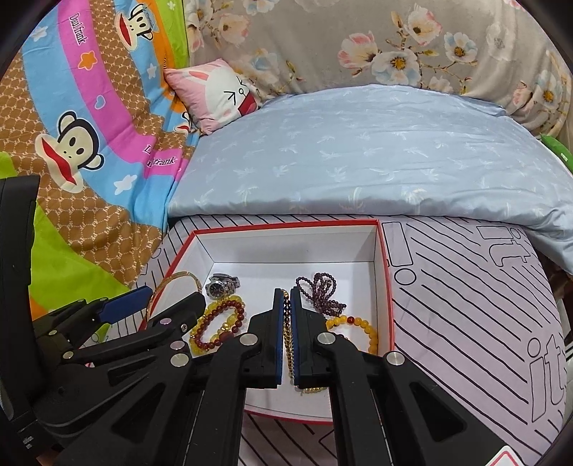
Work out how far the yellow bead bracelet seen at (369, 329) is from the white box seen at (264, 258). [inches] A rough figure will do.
My estimate is 6 inches.
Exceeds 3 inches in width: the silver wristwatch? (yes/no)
no
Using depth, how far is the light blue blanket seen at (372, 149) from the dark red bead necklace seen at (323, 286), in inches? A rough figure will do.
~12 inches
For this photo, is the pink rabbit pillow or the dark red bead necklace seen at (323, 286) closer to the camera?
I'd say the dark red bead necklace.
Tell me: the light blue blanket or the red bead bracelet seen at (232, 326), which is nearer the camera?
The red bead bracelet, I think.
